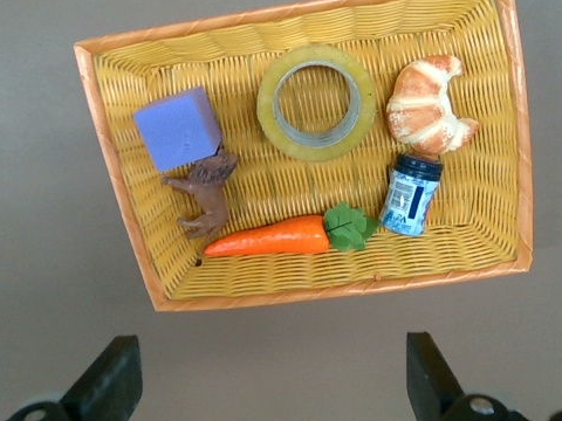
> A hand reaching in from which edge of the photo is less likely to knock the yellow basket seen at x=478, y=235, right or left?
left
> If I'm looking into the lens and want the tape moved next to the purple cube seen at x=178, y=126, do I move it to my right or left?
right
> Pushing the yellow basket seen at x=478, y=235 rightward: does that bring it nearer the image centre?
no
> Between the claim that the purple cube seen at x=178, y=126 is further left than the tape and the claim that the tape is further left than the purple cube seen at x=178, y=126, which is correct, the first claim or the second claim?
the first claim
